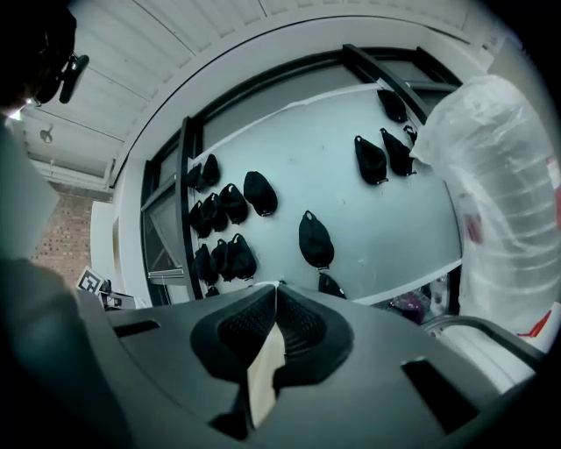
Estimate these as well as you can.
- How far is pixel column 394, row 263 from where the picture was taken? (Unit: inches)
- The camera depth at pixel column 394, row 263 is 19 inches.
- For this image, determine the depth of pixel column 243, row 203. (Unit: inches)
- The camera is separated from pixel column 243, row 203 by 29 inches.
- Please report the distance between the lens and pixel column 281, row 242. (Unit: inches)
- The distance from the camera to pixel column 281, row 242 is 27 inches.
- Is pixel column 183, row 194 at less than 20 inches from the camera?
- No.
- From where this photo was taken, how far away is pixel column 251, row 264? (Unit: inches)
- Pixel column 251, row 264 lies at roughly 26 inches from the camera.
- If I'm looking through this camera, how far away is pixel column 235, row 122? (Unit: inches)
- The camera sees pixel column 235, row 122 at a depth of 39 inches.
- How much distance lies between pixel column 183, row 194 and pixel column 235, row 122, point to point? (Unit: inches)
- Between pixel column 183, row 194 and pixel column 235, row 122, the distance is 30 inches.
